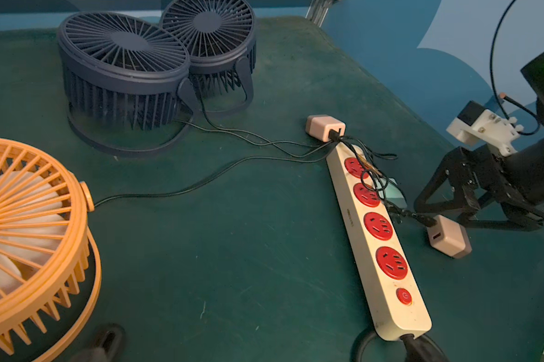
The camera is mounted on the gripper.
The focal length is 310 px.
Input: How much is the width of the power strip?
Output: Around 5.1 cm across.
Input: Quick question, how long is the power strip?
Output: About 21.5 cm, I think.
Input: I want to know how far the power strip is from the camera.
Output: 29.7 cm from the camera.
